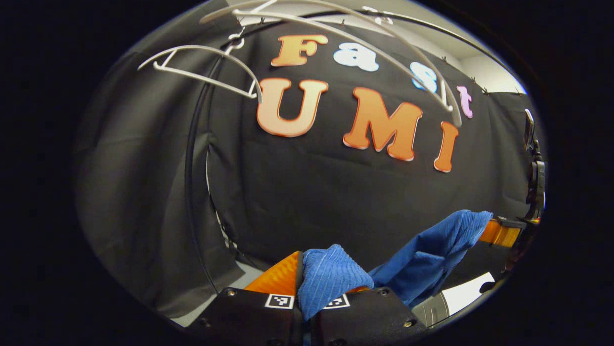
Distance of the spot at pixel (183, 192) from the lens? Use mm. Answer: Roughly 569 millimeters
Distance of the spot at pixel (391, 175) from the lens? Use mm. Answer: Roughly 661 millimeters
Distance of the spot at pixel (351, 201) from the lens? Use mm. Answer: Roughly 705 millimeters
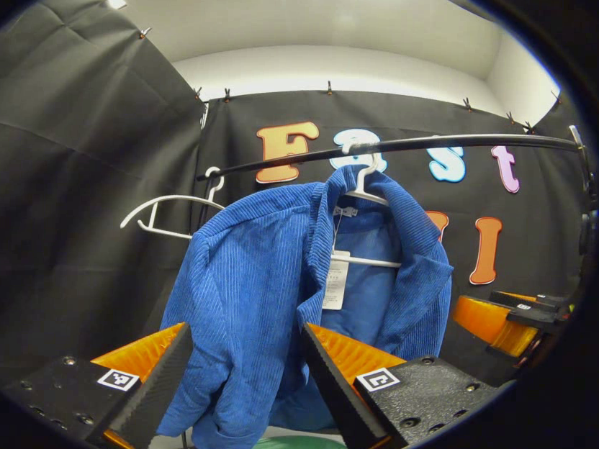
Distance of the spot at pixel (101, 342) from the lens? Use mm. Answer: Roughly 433 millimeters
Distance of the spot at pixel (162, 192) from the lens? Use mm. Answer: Roughly 742 millimeters
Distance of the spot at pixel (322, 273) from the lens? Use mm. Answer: Roughly 246 millimeters
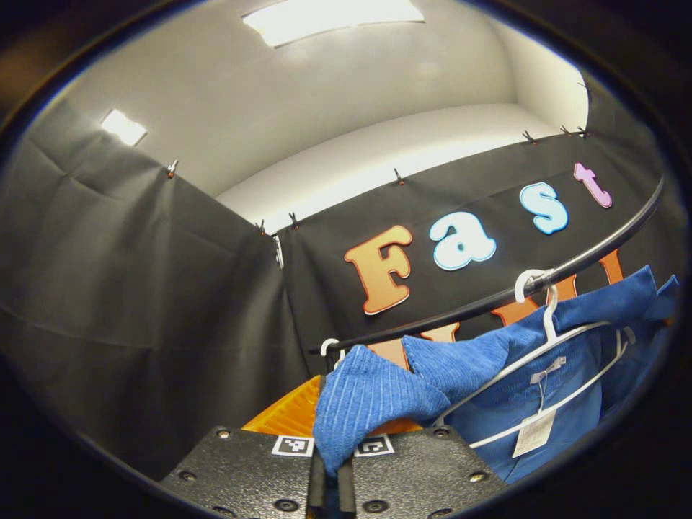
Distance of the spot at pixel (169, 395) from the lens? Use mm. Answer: Roughly 300 millimeters
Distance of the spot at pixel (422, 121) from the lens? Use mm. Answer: Roughly 1555 millimeters
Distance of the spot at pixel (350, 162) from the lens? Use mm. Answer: Roughly 1636 millimeters
